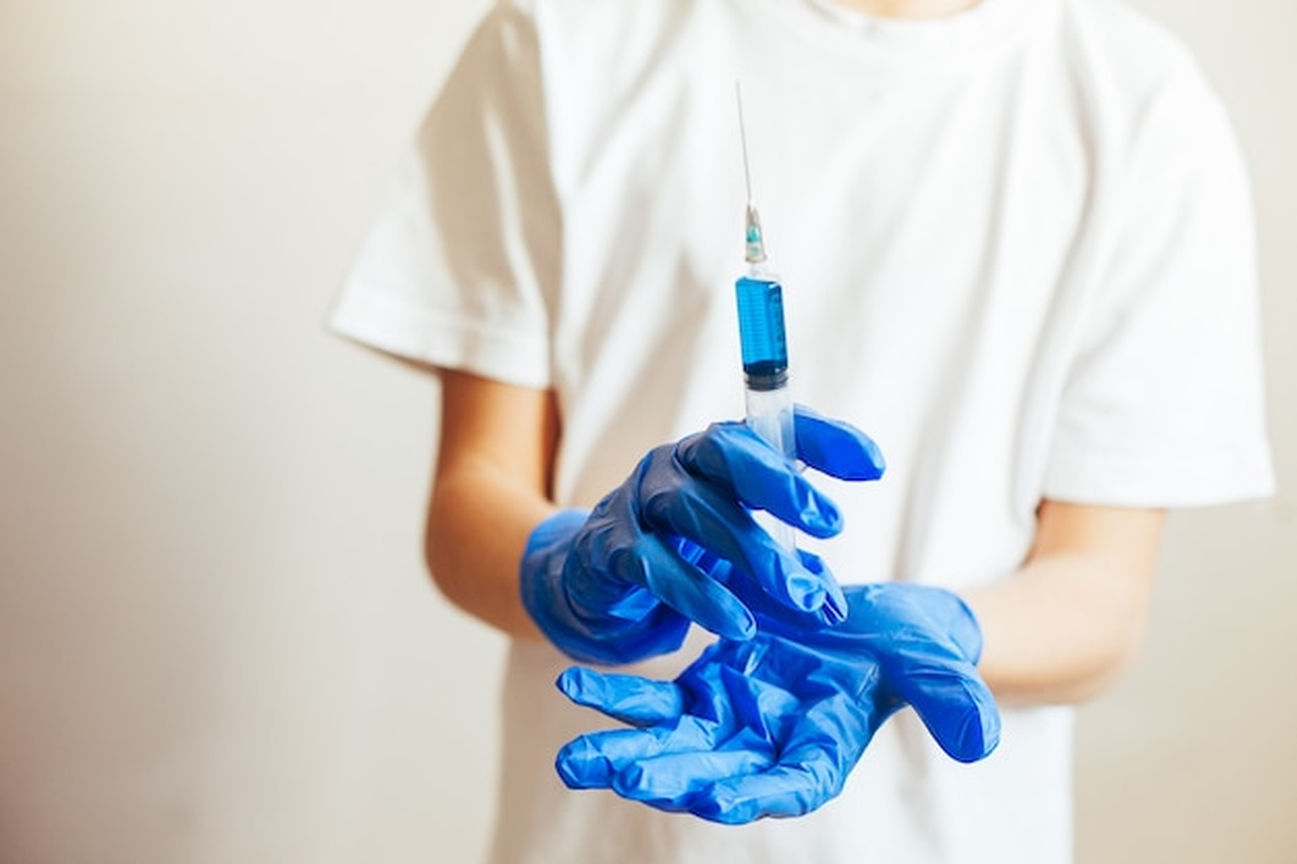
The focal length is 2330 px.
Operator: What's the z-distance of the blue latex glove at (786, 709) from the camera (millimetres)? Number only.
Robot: 765
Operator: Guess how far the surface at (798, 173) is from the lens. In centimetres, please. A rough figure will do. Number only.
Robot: 88
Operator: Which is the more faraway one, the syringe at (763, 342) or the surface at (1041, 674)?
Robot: surface at (1041, 674)
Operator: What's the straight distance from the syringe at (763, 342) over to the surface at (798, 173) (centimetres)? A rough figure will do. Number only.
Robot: 19
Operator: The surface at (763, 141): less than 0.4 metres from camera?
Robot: No
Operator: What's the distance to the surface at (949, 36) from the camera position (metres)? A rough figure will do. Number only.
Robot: 0.89
